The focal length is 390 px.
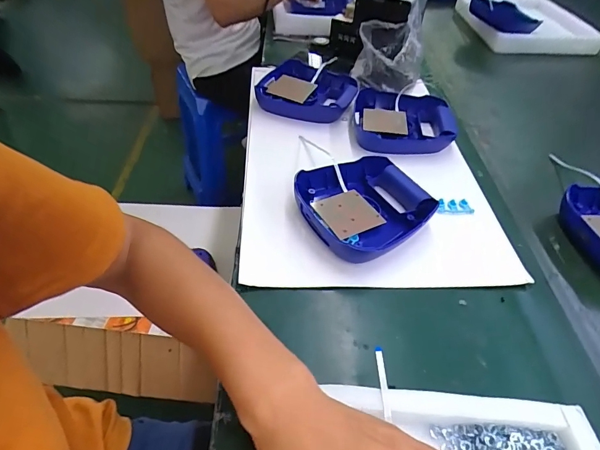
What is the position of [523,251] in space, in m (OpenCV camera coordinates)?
(0.315, 0.037, 0.543)

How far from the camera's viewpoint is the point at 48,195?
28.6 centimetres

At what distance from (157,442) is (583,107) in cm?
130.3

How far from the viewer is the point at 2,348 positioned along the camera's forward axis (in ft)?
0.898

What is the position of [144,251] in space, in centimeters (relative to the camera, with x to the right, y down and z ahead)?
(-15.0, 2.6, 37.3)

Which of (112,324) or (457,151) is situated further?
(112,324)

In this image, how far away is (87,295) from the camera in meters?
0.847

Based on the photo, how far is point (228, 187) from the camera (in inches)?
55.02

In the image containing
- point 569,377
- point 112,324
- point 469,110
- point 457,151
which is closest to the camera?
point 569,377

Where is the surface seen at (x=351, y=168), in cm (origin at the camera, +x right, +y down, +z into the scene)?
(8.0, -8.8, 60.0)

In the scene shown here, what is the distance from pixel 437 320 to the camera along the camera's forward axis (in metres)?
0.459

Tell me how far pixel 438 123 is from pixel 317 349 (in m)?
0.535

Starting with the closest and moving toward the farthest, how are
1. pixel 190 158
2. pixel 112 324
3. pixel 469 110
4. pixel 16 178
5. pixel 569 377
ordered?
pixel 16 178, pixel 569 377, pixel 112 324, pixel 469 110, pixel 190 158

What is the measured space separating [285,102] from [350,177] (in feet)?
0.773

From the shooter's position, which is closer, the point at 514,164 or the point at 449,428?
the point at 449,428

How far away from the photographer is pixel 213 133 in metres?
1.270

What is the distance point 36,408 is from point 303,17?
97.4 cm

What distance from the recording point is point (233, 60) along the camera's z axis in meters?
1.040

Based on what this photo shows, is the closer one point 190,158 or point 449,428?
point 449,428

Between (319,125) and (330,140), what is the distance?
3.5 cm

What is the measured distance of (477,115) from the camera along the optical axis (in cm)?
102.0

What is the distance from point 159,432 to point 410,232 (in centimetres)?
42.0

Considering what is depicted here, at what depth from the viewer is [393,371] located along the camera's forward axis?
16.43 inches
